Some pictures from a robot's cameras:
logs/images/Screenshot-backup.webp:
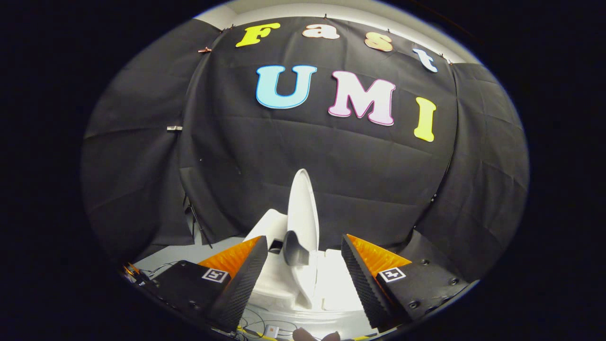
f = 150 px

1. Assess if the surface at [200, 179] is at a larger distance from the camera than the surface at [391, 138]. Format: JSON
{"result": true}
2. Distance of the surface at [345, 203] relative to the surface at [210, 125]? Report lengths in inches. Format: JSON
{"result_in": 42.6}
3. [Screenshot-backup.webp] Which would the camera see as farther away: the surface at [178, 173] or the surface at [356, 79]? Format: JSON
{"result": "surface at [178, 173]"}
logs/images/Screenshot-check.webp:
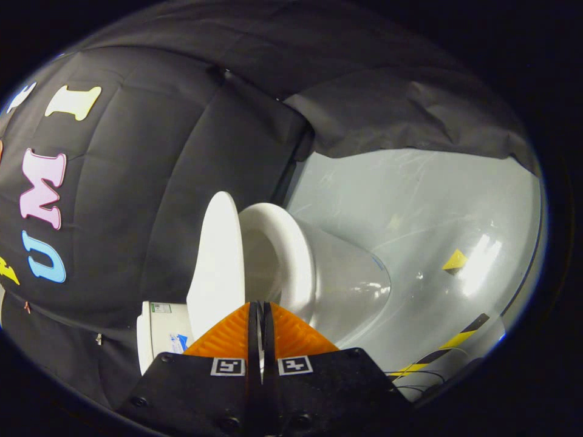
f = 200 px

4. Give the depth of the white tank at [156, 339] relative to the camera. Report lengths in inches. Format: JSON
{"result_in": 13.4}
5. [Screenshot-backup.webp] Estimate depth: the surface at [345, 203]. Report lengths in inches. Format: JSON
{"result_in": 37.2}
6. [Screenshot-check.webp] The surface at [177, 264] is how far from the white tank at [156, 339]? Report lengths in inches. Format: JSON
{"result_in": 22.8}
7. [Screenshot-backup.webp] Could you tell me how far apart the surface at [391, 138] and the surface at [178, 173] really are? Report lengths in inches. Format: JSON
{"result_in": 57.1}
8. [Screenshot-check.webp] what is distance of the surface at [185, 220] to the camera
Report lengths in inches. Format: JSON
{"result_in": 31.8}
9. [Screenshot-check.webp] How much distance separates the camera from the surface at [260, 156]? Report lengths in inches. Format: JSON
{"result_in": 36.6}
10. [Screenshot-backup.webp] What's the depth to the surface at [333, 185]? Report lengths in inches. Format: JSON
{"result_in": 35.6}
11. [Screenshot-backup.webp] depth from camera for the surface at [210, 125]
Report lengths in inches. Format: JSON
{"result_in": 32.2}
